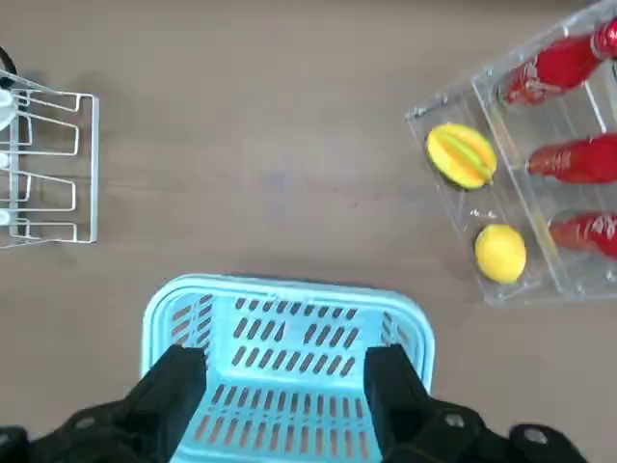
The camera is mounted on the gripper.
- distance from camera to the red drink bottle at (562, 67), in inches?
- Estimated at 13.3 inches.
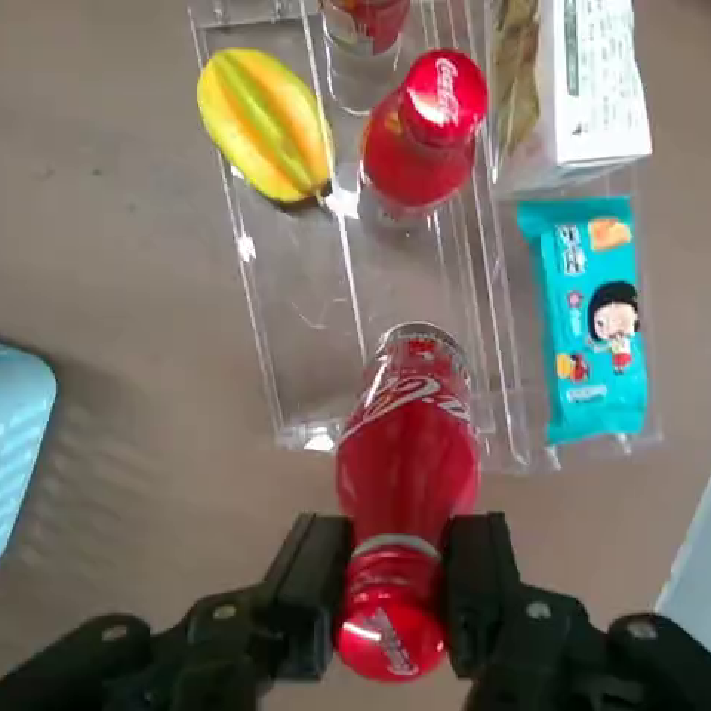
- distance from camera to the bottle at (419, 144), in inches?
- Estimated at 8.0 inches.
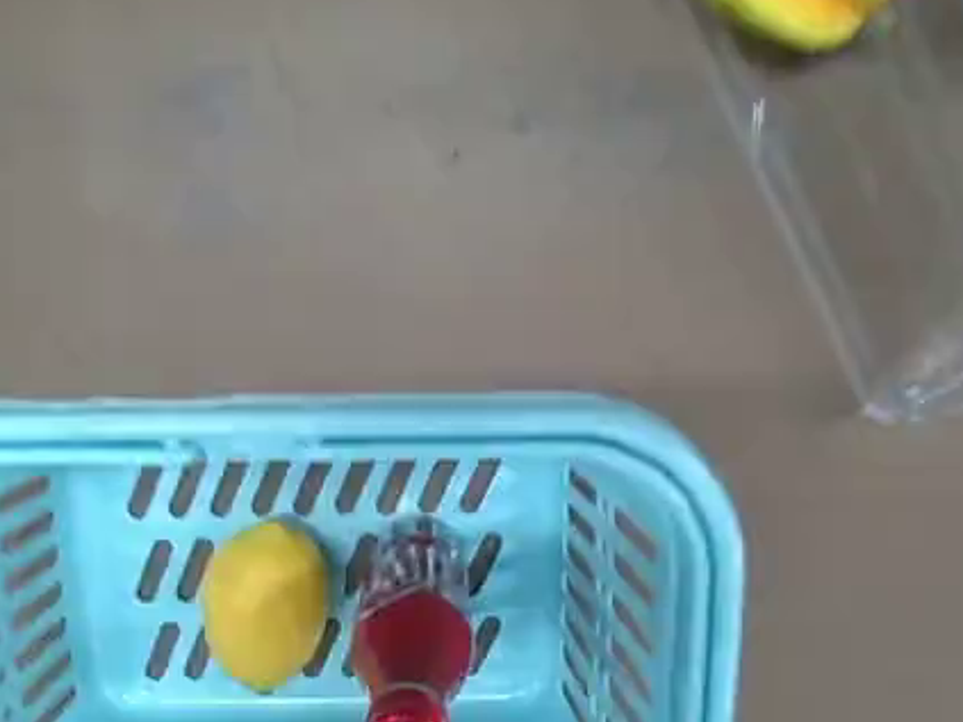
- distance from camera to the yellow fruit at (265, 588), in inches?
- Estimated at 16.5 inches.
